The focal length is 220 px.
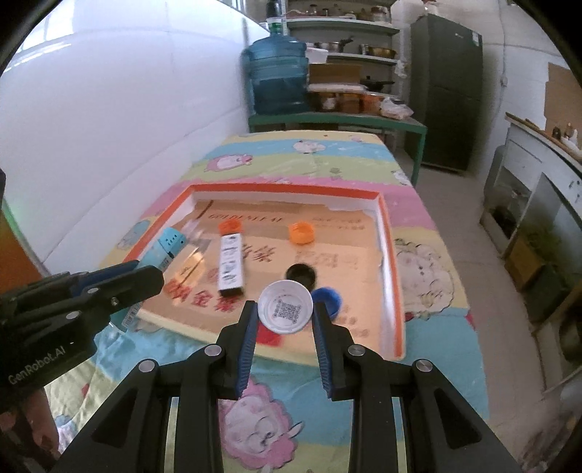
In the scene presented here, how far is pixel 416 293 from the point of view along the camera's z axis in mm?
204

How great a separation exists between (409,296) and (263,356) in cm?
15.3

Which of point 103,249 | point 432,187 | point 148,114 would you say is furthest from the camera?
point 432,187

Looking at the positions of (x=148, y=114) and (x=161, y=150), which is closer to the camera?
(x=148, y=114)

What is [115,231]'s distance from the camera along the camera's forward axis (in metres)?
0.304

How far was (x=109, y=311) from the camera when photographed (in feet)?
0.281

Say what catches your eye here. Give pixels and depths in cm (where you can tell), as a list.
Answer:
- white bottle cap (285, 307): 11.9 cm
- blue cap (329, 298)
- black cap (300, 273): 21.7 cm
- white lighter (231, 263): 23.0 cm

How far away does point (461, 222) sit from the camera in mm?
1096

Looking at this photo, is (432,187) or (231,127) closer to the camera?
(231,127)

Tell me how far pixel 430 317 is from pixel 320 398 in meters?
0.131

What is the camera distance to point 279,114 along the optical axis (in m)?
0.872

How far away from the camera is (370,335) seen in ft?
0.580

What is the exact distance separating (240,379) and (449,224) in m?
1.444

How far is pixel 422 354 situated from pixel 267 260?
185 millimetres

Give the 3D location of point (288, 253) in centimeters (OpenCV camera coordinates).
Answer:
(0.1, 0.5, 24.9)

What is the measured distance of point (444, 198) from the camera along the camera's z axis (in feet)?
4.269

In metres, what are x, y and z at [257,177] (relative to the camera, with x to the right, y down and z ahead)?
(-0.056, -0.136, 0.409)

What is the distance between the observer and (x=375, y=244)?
9.83 inches
